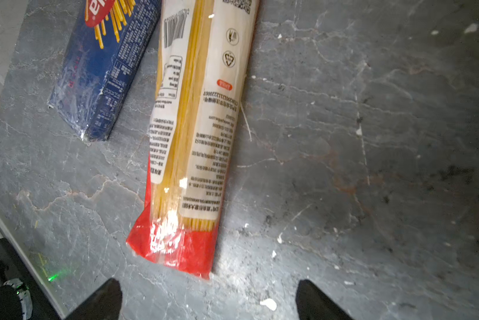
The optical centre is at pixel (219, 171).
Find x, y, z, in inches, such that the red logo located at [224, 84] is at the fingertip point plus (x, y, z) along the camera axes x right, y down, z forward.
(0.4, -4.5, 2.1)
